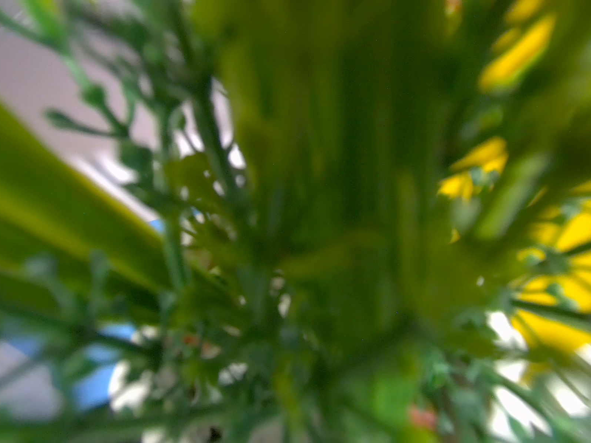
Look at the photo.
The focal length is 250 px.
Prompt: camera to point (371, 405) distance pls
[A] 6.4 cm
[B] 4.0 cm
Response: A

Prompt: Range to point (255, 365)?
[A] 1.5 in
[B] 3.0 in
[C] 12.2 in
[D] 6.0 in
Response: B

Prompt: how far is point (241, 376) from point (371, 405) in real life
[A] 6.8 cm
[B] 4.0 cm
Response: B

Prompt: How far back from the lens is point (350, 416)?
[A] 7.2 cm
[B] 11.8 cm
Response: A

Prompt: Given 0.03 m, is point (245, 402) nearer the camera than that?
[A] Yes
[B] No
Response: B

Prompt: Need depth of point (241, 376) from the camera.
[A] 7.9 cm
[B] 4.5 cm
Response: A

